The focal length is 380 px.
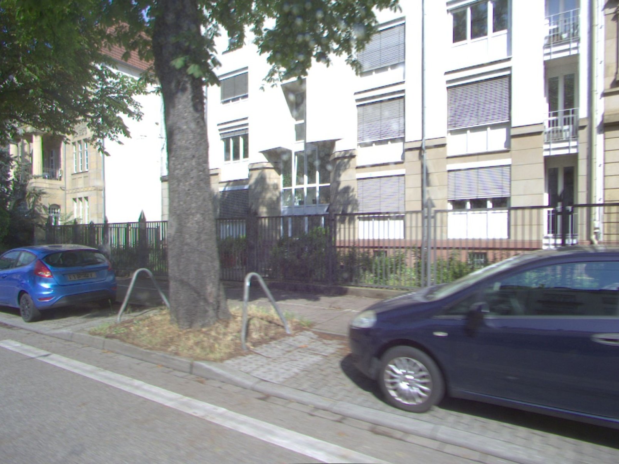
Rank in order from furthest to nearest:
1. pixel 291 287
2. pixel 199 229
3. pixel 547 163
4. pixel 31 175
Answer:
pixel 31 175, pixel 547 163, pixel 291 287, pixel 199 229

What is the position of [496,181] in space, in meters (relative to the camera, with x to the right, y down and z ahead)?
(6.45, -1.66, 12.70)

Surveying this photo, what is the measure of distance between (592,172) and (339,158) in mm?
9091

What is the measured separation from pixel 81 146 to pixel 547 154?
99.6 ft

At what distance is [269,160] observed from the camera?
61.6 ft

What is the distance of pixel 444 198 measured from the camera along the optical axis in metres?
13.7

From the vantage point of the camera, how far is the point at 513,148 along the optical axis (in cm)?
1237

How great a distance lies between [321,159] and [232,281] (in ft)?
32.0

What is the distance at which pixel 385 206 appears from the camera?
15093 millimetres

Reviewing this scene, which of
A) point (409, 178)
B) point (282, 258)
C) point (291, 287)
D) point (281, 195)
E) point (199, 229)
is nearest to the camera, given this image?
point (199, 229)

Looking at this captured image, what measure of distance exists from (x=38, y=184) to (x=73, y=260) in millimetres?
24655

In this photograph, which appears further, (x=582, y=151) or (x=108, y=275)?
(x=582, y=151)

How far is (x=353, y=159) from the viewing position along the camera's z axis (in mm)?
15939

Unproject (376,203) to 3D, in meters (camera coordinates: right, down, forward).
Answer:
(2.74, -1.10, 15.33)

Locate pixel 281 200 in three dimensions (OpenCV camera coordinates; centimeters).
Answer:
(-136, -150, 1881)

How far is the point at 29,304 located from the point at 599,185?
15.0 meters

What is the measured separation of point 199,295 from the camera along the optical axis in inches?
229

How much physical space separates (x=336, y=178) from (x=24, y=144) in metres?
26.7

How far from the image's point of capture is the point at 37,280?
25.6 ft

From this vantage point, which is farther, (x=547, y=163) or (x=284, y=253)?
(x=547, y=163)

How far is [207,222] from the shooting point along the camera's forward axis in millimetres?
5963

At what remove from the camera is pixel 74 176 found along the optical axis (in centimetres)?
2968

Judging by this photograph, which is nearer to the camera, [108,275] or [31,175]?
[108,275]
